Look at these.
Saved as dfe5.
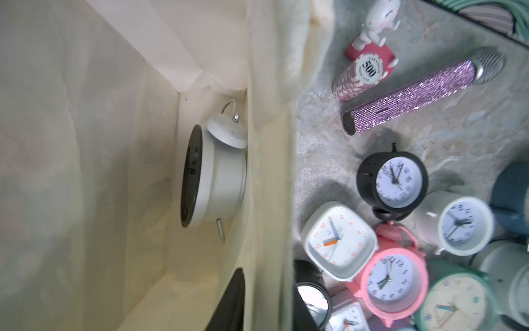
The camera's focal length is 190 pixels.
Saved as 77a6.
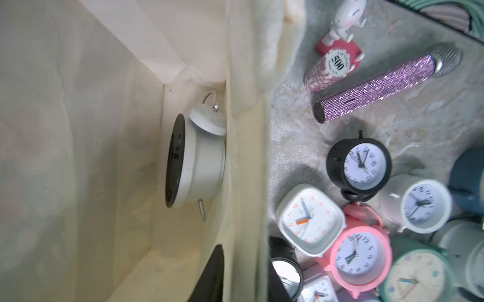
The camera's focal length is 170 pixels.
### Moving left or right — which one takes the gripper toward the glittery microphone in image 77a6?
right

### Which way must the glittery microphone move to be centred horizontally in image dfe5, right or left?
left

